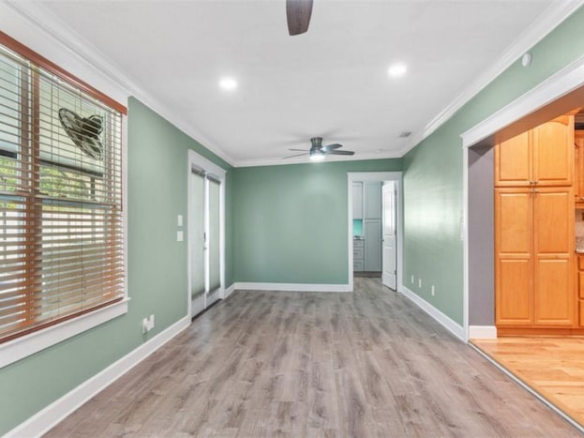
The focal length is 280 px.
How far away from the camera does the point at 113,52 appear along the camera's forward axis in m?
2.18

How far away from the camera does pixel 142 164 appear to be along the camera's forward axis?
2.80 meters

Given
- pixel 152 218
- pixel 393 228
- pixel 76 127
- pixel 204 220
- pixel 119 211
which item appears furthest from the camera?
pixel 393 228

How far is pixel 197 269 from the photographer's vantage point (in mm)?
4154

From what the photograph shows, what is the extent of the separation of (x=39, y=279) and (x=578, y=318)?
4.95 meters

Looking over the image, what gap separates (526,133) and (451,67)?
1.38 m

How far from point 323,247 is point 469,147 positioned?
126 inches

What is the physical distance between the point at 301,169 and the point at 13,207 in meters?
4.55

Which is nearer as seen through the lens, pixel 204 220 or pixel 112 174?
pixel 112 174

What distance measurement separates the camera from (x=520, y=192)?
3.04m

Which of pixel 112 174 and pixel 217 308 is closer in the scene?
pixel 112 174

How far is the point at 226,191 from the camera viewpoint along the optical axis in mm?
5478

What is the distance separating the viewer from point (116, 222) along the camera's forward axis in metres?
2.44

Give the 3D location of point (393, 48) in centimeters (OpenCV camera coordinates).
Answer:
(78, -131, 213)

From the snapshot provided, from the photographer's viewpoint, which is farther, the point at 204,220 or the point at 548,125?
the point at 204,220

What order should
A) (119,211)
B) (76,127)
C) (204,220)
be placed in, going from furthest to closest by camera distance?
(204,220), (119,211), (76,127)

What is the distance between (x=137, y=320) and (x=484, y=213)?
3.74 metres

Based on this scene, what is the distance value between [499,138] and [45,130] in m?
3.75

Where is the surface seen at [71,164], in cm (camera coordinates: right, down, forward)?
(-161, -40, 203)

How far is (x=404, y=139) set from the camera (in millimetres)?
4525

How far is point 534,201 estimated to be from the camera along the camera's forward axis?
304 centimetres

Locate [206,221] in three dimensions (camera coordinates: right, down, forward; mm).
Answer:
(-1396, 45, 4541)

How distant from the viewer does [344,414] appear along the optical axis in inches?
76.0
